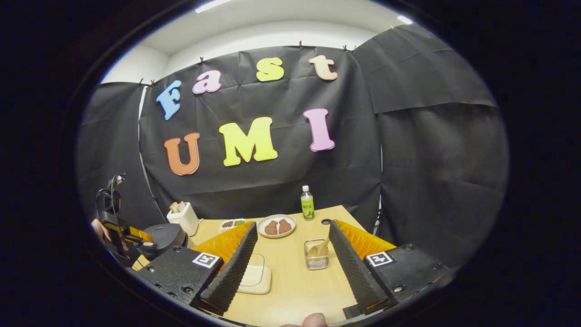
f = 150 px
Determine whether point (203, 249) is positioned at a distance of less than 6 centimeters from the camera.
No
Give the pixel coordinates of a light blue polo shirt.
I don't see any light blue polo shirt in this image.
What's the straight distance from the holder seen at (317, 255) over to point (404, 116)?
The Euclidean distance from the holder seen at (317, 255) to point (404, 116) measures 94.8 centimeters.
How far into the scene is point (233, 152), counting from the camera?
The distance from the camera to point (233, 152) is 86.9 centimeters.
